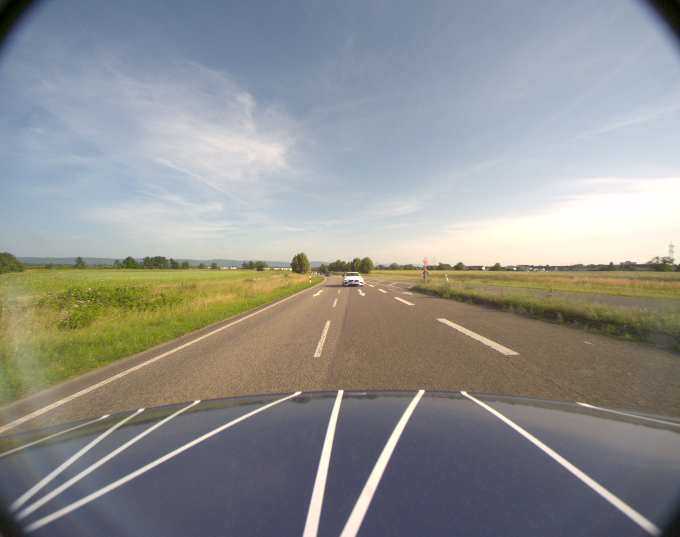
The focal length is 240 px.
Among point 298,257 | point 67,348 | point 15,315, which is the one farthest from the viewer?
point 298,257

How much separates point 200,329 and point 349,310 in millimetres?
5361

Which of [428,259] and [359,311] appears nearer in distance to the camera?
[359,311]

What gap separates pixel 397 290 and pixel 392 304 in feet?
24.5

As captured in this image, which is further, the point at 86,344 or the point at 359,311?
the point at 359,311

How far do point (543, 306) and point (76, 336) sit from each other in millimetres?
14001

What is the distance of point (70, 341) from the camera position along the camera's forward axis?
616 centimetres

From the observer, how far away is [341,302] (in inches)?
484

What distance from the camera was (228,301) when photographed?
1291 centimetres

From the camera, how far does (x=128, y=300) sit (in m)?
10.6

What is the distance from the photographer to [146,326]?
8.03 m

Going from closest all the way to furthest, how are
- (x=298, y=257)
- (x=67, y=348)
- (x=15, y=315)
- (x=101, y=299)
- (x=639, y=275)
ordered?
(x=67, y=348)
(x=15, y=315)
(x=101, y=299)
(x=639, y=275)
(x=298, y=257)

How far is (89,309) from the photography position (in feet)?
30.1

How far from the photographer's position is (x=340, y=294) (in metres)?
16.7

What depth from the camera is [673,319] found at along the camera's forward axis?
5015 millimetres

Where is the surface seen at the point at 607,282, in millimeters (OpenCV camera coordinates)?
(27783, 1182, 24932)

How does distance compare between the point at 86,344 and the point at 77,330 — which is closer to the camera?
the point at 86,344

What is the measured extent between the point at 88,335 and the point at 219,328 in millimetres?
3314

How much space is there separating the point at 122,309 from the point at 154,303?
1.51 metres

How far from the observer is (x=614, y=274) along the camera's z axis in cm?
3430

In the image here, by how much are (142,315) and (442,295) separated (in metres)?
13.9

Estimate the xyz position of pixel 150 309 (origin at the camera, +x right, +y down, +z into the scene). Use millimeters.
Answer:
(-8686, 1754, 10884)

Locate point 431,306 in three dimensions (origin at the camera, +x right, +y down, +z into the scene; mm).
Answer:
(3933, 1541, 10437)
